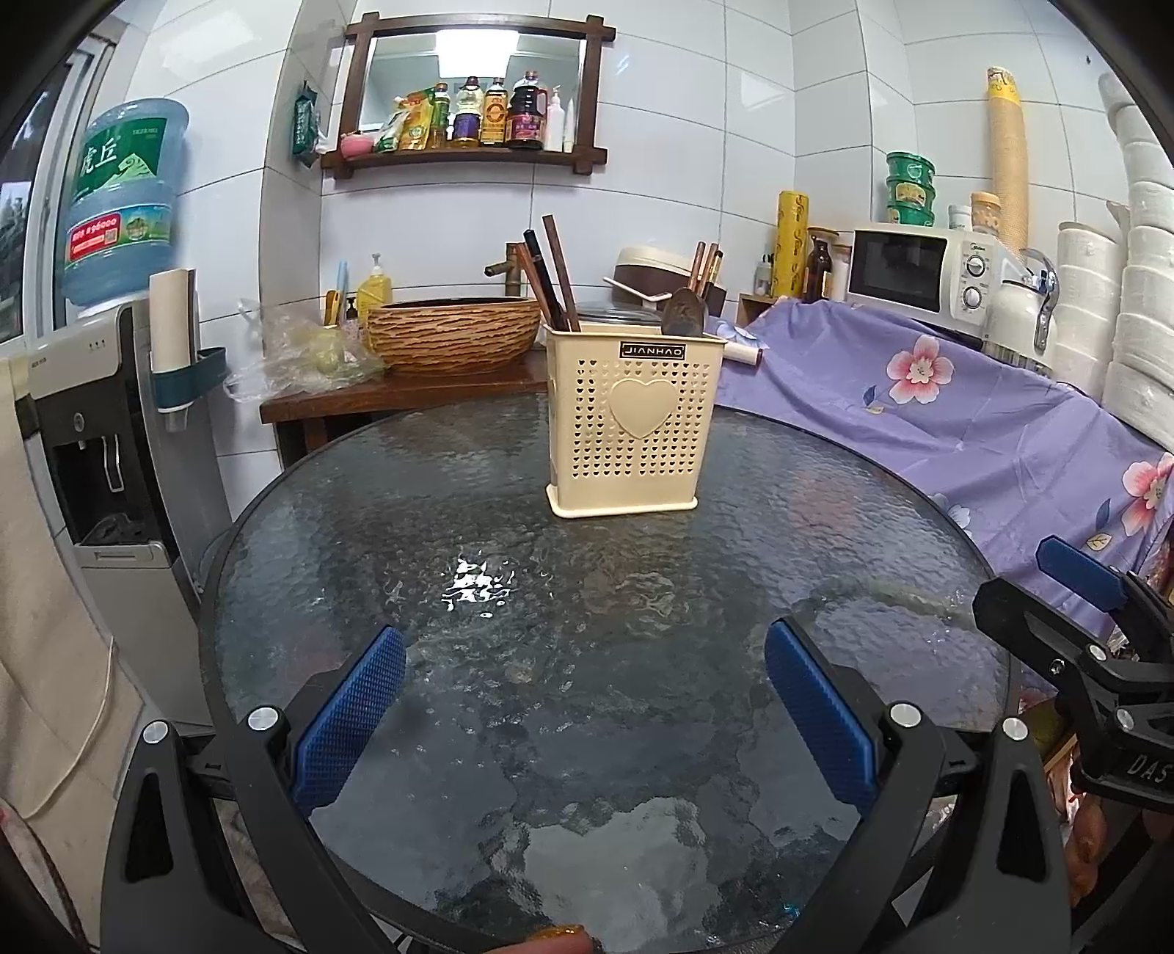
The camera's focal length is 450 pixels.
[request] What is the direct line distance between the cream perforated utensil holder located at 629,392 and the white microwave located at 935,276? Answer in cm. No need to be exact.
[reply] The Euclidean distance from the cream perforated utensil holder located at 629,392 to the white microwave located at 935,276 measures 94 centimeters.
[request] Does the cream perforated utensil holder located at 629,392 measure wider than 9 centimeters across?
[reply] Yes.
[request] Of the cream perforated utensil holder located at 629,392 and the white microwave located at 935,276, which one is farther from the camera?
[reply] Between the cream perforated utensil holder located at 629,392 and the white microwave located at 935,276, the one that lies farther from the camera is the white microwave.
